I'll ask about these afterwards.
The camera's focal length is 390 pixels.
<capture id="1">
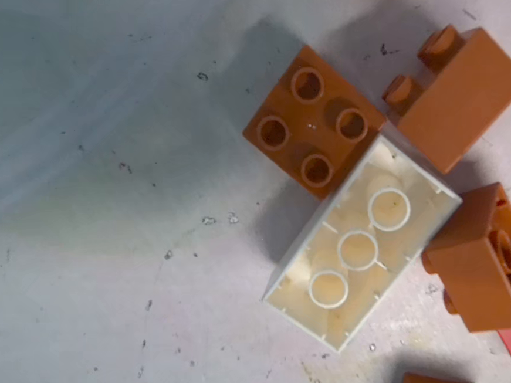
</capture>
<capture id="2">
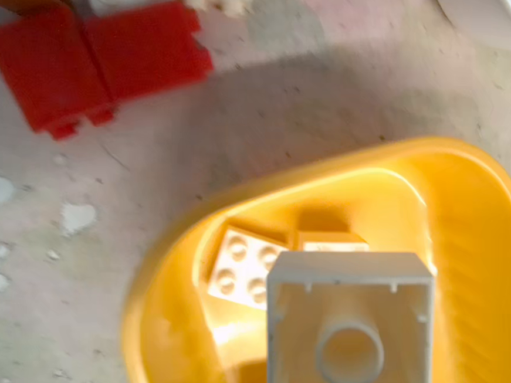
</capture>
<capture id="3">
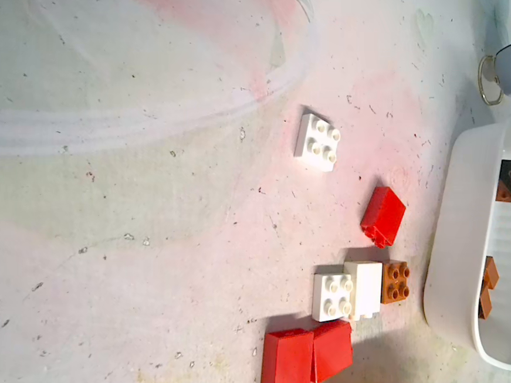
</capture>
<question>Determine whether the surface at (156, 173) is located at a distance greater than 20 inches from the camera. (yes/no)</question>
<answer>No</answer>
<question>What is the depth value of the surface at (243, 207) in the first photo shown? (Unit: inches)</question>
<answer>Approx. 6.0 inches</answer>
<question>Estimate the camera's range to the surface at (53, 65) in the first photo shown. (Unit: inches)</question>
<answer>Approx. 6.0 inches</answer>
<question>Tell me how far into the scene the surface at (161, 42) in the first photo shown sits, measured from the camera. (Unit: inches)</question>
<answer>Approx. 5.6 inches</answer>
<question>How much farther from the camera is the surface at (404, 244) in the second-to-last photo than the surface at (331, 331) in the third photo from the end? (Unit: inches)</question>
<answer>3.2 inches</answer>
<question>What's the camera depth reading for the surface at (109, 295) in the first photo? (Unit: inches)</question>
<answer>Approx. 6.8 inches</answer>
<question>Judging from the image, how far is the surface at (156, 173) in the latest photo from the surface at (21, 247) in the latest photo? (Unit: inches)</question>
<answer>Approx. 2.6 inches</answer>
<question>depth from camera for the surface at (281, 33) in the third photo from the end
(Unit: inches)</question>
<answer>Approx. 5.2 inches</answer>
